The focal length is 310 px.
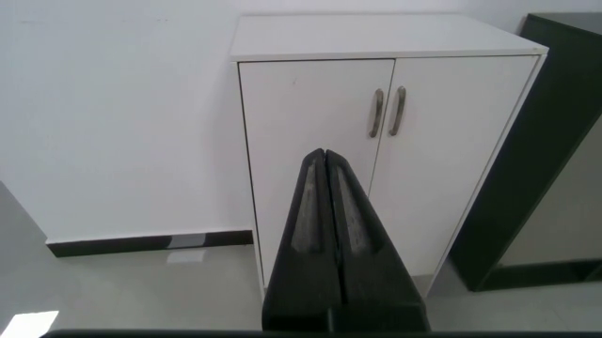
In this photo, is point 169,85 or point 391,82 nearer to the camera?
point 391,82

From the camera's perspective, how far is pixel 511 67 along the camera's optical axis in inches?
18.60

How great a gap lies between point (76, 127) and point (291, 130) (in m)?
0.539

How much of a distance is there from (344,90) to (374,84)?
1.86 inches

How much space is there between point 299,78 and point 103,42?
429 mm

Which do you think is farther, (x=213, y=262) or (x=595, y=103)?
(x=213, y=262)

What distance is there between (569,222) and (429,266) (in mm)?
337

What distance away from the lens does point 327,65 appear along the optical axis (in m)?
0.443

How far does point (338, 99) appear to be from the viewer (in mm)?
479

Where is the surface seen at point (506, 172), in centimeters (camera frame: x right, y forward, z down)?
(49.6, 72.8, -0.2)

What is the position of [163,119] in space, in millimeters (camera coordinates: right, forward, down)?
(-319, 714, -125)

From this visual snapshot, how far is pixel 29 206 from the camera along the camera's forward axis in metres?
0.823

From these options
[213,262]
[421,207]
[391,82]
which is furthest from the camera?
[213,262]

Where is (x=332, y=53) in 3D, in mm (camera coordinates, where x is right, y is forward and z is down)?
(47, 434, -170)

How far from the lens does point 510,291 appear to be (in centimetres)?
90.8

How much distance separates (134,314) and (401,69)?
897mm

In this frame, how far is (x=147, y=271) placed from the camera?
93.3 cm

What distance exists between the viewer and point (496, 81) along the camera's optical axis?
0.486 metres

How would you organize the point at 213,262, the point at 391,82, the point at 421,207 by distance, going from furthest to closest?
the point at 213,262 → the point at 421,207 → the point at 391,82

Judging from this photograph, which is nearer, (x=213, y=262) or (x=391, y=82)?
(x=391, y=82)

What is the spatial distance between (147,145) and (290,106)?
45.4cm

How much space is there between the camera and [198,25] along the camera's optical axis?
598mm

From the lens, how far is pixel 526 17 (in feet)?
2.138
